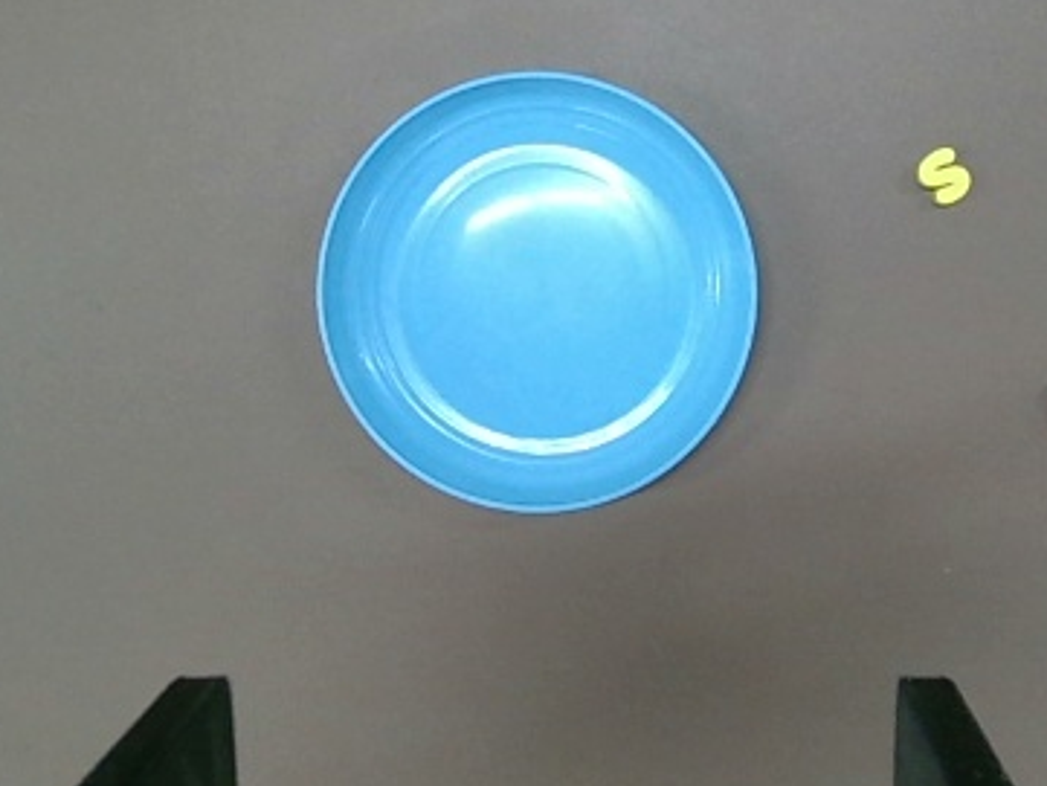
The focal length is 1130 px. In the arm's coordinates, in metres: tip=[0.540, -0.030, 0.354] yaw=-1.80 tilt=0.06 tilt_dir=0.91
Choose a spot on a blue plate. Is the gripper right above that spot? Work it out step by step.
Blue plate: at (538, 294)
Going straight down, the gripper lands at: (660, 362)
Error right in the picture ≈ -0.057 m
Error up in the picture ≈ 0.032 m
Picture right, in the arm's axes = (cos(yaw), sin(yaw)) = (cos(-1.80), sin(-1.80)) = (-0.227, -0.974)
Picture up, in the arm's axes = (-sin(yaw), cos(yaw)) = (0.974, -0.227)
Move = error right * picture right + error up * picture up = -0.057 * (-0.227, -0.974) + 0.032 * (0.974, -0.227) = (0.044, 0.048) m
Target = tip + move = (0.540, -0.030) + (0.044, 0.048) = (0.584, 0.018) m
Distance to move = sqrt(0.044^2 + 0.048^2) = 0.065 m
Lined up (within 0.02 m)? 0.065 >= 0.02, so no
